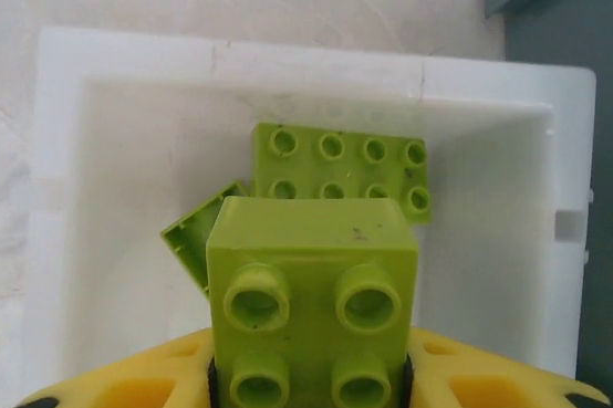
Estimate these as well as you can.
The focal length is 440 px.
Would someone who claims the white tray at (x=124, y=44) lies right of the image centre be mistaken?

yes

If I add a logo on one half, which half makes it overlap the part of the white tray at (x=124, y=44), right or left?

left

